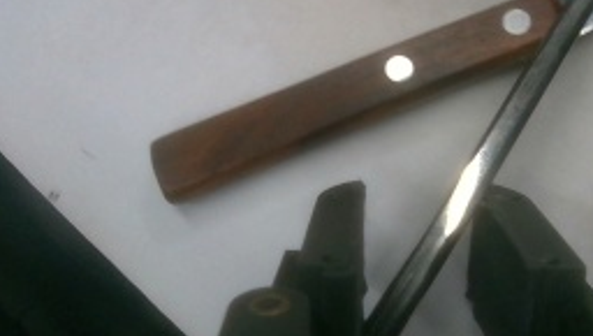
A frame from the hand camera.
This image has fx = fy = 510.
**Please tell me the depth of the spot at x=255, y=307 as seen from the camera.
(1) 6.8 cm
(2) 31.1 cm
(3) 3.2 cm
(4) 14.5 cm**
(1) 6.8 cm

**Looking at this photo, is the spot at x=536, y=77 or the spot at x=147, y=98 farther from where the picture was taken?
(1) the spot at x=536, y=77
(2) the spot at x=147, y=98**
(2) the spot at x=147, y=98

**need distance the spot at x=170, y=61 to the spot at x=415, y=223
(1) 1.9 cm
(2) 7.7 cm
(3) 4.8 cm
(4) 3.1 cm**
(2) 7.7 cm

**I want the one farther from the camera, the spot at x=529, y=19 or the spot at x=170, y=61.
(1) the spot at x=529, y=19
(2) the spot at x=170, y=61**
(2) the spot at x=170, y=61

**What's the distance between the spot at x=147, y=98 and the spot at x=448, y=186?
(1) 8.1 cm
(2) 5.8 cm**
(1) 8.1 cm

